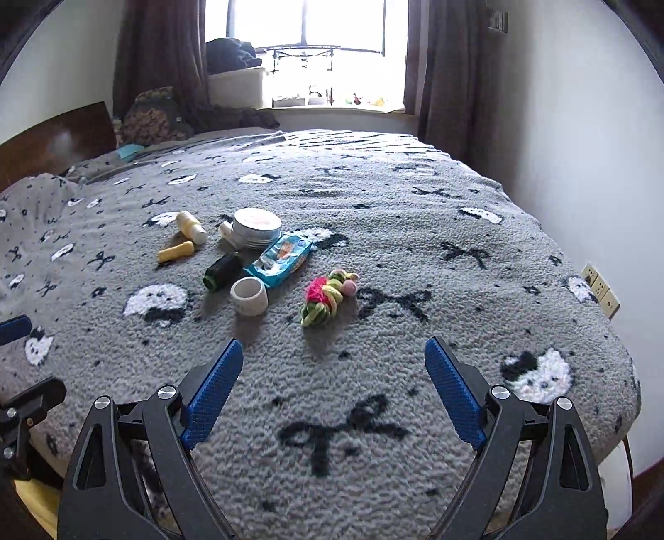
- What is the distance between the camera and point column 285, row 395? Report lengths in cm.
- 17.5cm
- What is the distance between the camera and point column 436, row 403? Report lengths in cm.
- 16.7cm
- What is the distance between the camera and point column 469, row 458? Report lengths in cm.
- 12.6cm
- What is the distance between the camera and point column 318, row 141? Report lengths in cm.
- 94.5cm
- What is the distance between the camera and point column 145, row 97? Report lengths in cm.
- 107.1cm
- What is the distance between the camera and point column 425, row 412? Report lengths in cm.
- 16.1cm
